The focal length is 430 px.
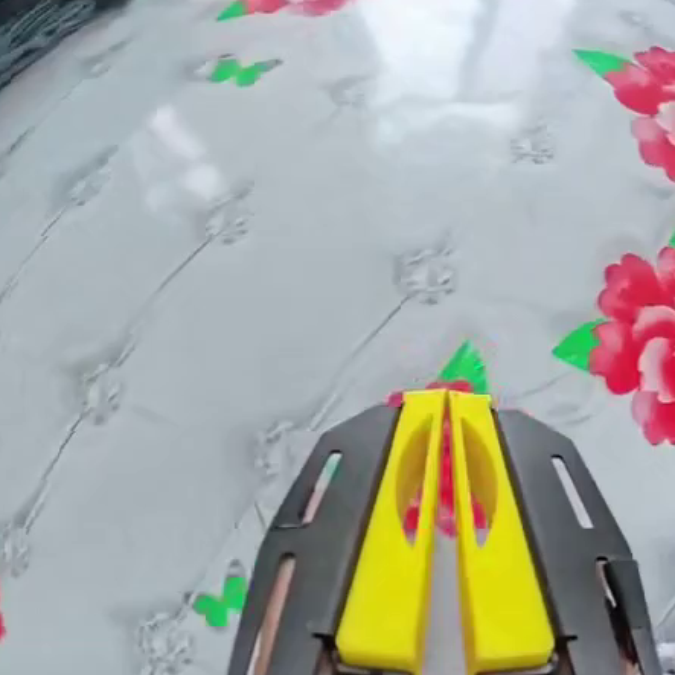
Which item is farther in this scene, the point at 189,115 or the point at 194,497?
the point at 189,115

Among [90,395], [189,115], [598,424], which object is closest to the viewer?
[598,424]

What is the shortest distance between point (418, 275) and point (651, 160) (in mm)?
208

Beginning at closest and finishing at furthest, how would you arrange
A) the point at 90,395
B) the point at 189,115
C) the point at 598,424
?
the point at 598,424 < the point at 90,395 < the point at 189,115

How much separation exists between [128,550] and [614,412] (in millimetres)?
294

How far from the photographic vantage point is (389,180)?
0.857ft

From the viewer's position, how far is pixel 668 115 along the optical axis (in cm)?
26.2

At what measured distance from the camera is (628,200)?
0.242 m

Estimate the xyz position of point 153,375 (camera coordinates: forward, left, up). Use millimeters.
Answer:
(244, 108, -19)

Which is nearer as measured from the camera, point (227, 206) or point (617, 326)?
point (617, 326)

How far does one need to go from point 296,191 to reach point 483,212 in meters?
0.117

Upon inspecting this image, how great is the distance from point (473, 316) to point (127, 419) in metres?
0.208

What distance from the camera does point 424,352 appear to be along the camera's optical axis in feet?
0.752

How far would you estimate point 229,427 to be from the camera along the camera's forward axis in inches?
9.08

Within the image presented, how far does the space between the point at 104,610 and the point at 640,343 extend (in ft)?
1.196

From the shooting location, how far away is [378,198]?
25.8 centimetres

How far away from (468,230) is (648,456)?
0.574 feet

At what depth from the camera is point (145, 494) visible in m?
0.225

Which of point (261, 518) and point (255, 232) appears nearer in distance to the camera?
point (261, 518)

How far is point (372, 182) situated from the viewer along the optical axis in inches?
10.33

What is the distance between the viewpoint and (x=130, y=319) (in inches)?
10.05

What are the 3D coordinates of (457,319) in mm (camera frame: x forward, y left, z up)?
(232, -66, 11)

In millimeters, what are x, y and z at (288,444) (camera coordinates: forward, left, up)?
(224, 27, -55)
